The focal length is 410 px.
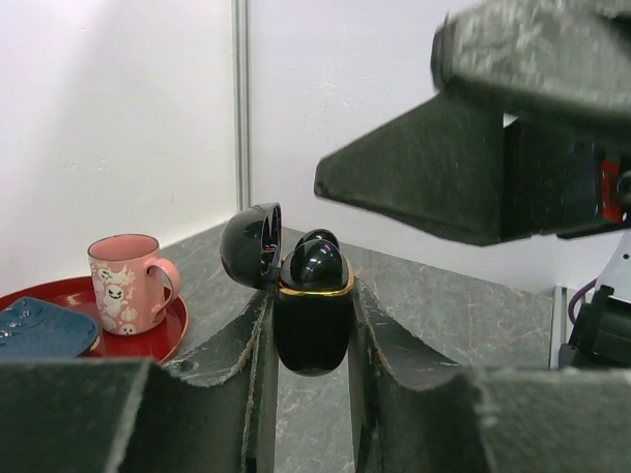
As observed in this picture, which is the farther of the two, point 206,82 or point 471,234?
point 206,82

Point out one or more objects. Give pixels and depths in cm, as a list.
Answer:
- black charging case (313,331): 11.5 cm

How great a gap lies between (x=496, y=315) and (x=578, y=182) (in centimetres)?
57.4

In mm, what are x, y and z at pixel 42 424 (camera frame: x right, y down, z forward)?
(-21, 15, 31)

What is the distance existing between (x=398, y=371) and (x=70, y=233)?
2.472ft

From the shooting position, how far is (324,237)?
13.3cm

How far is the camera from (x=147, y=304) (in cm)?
54.1

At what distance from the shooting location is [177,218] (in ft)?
2.914

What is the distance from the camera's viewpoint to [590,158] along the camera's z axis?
13.0 cm

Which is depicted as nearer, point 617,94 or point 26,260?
point 617,94

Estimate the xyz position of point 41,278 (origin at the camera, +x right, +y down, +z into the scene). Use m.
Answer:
(-0.447, 0.069, 0.663)

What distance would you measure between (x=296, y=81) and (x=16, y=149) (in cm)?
53.5

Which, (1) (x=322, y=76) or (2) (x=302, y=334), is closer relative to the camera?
(2) (x=302, y=334)

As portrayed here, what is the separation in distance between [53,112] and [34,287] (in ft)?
0.882

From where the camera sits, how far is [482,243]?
6.38 inches

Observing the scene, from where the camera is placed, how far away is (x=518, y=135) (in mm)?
158

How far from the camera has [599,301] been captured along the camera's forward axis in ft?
1.346

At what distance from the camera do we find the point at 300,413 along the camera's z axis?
17.60 inches
